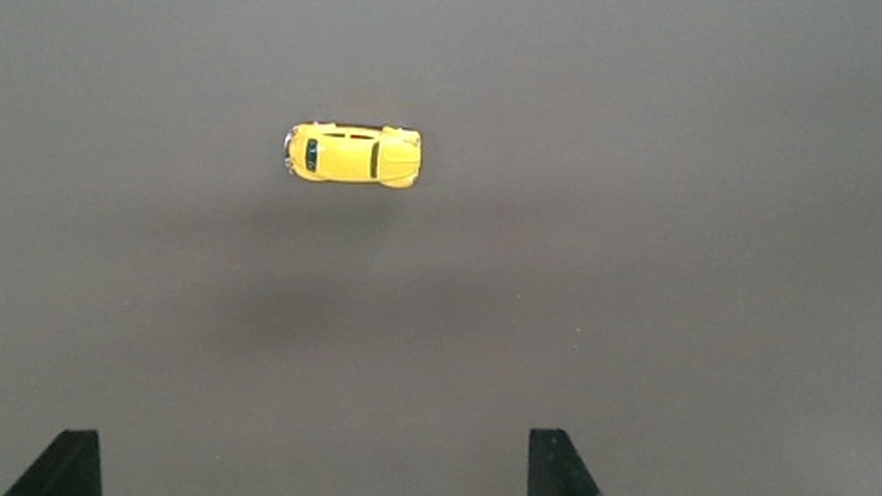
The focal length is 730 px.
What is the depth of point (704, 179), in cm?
60.4
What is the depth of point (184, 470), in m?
0.665
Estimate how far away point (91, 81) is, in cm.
59.3
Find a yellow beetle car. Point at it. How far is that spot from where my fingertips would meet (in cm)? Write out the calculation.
Where the fingertips would meet: at (316, 441), depth ≈ 16.4 cm
Yellow beetle car: at (325, 153), depth ≈ 56.9 cm
Forward = object depth − fingertip depth = 56.9 − 16.4 = 40.5 cm
Right of the fingertips ≈ -1.8 cm
Down from the fingertips ≈ -7.2 cm
Distance = √(forward² + right² + down²) = √(40.5² + (-1.8)² + (-7.2)²) = 41.2 cm
